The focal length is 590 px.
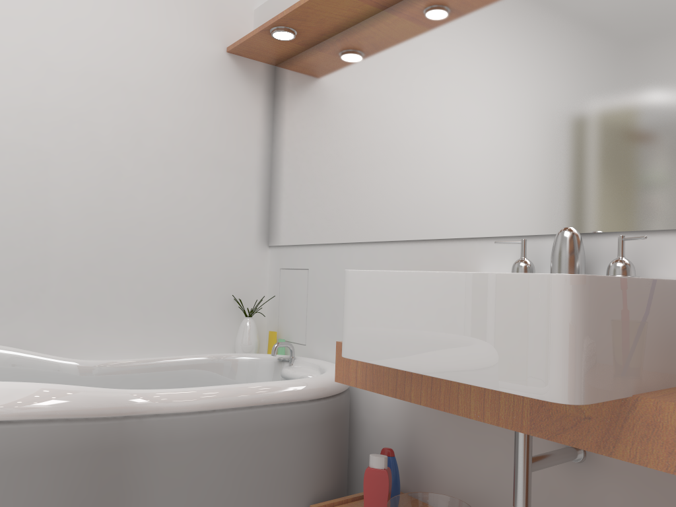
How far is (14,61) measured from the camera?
2.19 m

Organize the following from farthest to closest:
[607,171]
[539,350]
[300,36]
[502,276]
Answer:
1. [300,36]
2. [607,171]
3. [502,276]
4. [539,350]

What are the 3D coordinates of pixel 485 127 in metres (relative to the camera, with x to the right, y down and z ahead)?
(0.46, -0.39, 1.81)

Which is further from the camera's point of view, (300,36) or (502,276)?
(300,36)

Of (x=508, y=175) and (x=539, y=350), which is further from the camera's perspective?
(x=508, y=175)

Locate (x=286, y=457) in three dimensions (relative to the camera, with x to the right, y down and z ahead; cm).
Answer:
(-16, 63, 181)

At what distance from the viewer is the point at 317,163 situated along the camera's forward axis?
2533mm

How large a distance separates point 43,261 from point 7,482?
116cm

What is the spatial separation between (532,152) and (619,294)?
0.73 metres

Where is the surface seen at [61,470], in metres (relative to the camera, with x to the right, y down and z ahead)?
(-0.64, 0.50, 1.36)

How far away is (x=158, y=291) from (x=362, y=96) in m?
1.18

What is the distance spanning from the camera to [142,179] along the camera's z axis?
2.47 meters

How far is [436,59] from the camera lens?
200cm

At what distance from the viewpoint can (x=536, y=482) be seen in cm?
162

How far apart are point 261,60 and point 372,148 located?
912mm

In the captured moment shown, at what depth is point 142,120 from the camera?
247cm

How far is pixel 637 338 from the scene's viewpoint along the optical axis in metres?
1.08

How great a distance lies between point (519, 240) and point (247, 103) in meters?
1.59

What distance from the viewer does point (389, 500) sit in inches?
67.5

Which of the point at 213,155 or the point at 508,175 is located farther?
the point at 213,155

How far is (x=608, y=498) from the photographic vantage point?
57.2 inches

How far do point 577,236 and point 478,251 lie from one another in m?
0.39

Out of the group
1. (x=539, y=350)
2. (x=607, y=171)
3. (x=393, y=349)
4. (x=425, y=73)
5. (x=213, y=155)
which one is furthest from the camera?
(x=213, y=155)
